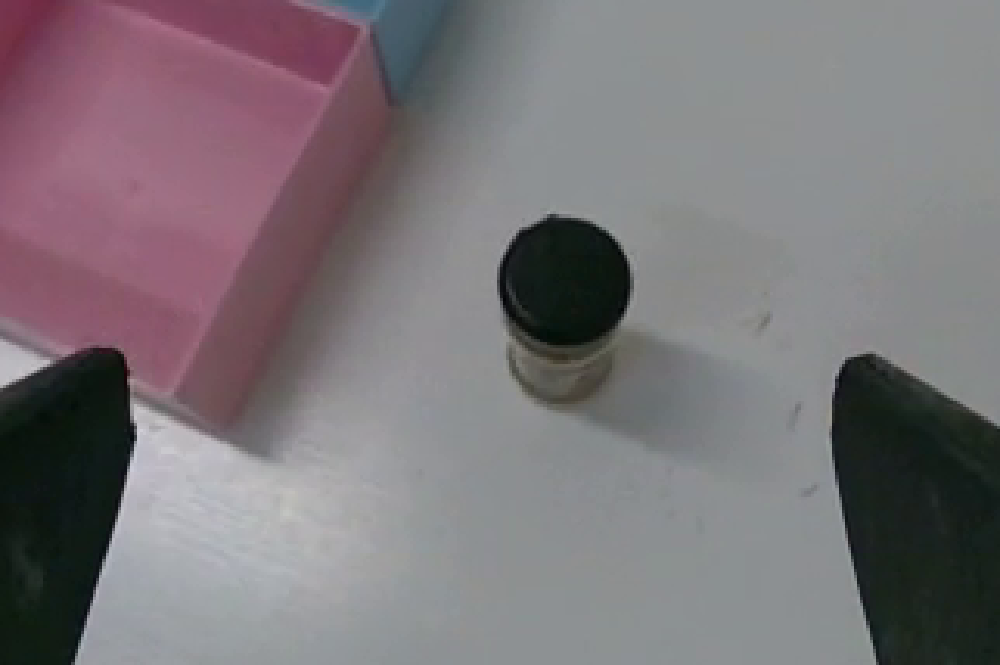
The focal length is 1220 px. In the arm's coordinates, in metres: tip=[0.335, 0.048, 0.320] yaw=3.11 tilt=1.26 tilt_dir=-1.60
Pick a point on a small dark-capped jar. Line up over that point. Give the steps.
Small dark-capped jar: pixel (563, 278)
Going straight down, the gripper lands at: (519, 598)
Offset right in the image: about 0.014 m
Offset up in the image: about 0.083 m
Image right, in the arm's axes = (cos(yaw), sin(yaw)) = (cos(3.11), sin(3.11)) = (-1.000, 0.032)
Image up, in the arm's axes = (-sin(yaw), cos(yaw)) = (-0.032, -1.000)
Move = offset right * image right + offset up * image up = 0.014 * (-1.000, 0.032) + 0.083 * (-0.032, -1.000) = (-0.017, -0.083) m
New position = tip + move = (0.335, 0.048) + (-0.017, -0.083) = (0.318, -0.035) m
Length of the move = sqrt((-0.017)^2 + (-0.083)^2) = 0.085 m
Lined up before the move (within 0.02 m)? 0.085 >= 0.02, so no
